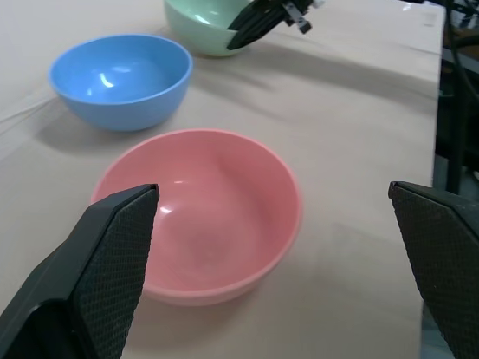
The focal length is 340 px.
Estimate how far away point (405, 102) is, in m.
0.403
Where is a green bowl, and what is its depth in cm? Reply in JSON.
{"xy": [202, 9], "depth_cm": 48.8}
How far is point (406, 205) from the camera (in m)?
0.093
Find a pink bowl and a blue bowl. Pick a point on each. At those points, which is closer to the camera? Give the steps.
Pink bowl: pixel (229, 215), depth ≈ 26.8 cm
Blue bowl: pixel (123, 82), depth ≈ 38.6 cm
Depths: 26.8 < 38.6
Answer: pink bowl
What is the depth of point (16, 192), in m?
0.280
